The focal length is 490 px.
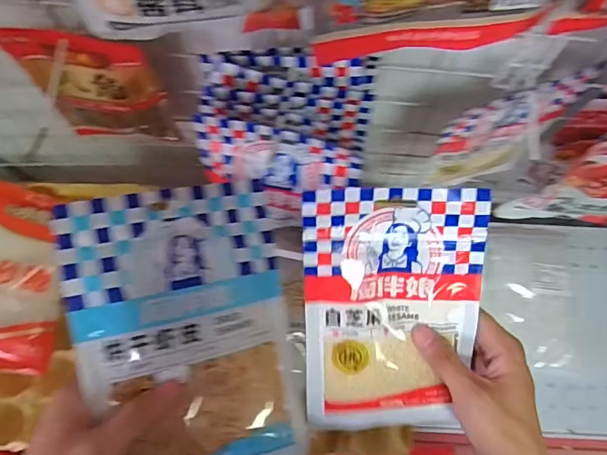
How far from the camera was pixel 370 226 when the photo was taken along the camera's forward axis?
1.127 ft

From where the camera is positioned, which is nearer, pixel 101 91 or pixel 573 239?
pixel 101 91

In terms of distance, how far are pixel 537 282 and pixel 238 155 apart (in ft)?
1.433

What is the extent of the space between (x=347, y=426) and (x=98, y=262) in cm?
22.7

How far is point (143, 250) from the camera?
1.141 ft

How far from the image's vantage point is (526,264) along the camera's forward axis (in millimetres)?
625

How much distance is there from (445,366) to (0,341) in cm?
46.7

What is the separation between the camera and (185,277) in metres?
0.351

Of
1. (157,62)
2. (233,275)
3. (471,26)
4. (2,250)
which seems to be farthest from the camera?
(2,250)

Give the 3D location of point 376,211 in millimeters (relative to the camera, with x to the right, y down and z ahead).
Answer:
(51, -11, 340)

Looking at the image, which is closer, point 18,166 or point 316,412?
point 316,412

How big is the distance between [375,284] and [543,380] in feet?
1.252

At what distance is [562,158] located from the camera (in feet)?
1.630

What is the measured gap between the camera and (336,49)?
0.247 meters

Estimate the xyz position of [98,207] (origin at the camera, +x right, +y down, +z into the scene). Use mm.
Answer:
(-145, -14, 345)

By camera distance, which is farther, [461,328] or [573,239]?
[573,239]

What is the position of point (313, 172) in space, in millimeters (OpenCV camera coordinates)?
(8, -43, 377)

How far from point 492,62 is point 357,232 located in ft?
0.678

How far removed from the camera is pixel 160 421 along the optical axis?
326mm

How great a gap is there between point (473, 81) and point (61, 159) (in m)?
0.523

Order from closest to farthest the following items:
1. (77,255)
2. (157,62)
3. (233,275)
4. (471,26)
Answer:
(471,26) < (77,255) < (233,275) < (157,62)

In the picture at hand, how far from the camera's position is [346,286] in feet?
1.150

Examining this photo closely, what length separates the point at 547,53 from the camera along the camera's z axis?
0.374m
